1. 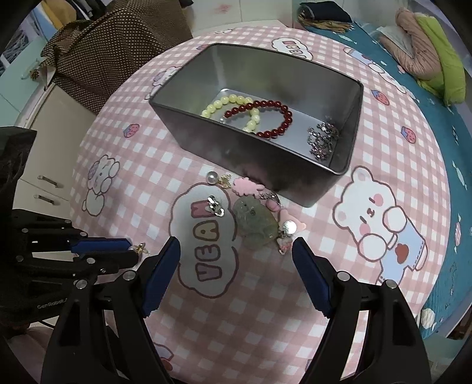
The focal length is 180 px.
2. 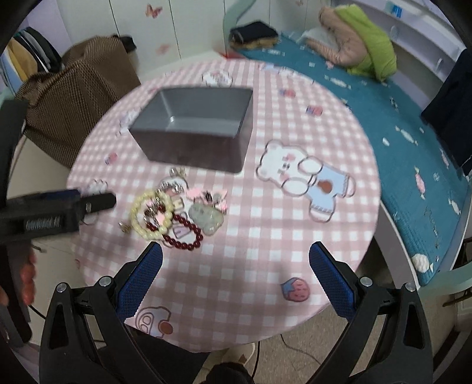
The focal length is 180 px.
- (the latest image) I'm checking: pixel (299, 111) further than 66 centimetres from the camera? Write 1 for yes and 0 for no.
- 0
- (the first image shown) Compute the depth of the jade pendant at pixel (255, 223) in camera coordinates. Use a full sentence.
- The distance from the camera to the jade pendant at pixel (255, 223) is 14.0 centimetres.
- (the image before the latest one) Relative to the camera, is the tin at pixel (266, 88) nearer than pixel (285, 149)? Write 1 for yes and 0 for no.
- 0
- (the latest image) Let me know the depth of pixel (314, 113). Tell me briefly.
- The depth at pixel (314, 113) is 27.4 centimetres.
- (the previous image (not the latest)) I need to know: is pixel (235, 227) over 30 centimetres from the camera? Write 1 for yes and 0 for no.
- 0
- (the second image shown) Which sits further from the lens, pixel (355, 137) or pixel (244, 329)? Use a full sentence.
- As for pixel (244, 329) and pixel (355, 137), the farther away is pixel (355, 137).
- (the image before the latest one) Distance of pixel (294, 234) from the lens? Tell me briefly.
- Pixel (294, 234) is at a depth of 13.5 centimetres.
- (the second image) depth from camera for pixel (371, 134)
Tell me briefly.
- The distance between the lens and pixel (371, 134) is 60.9 centimetres.
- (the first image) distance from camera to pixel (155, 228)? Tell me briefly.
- The range from the camera to pixel (155, 228) is 15.4 centimetres.
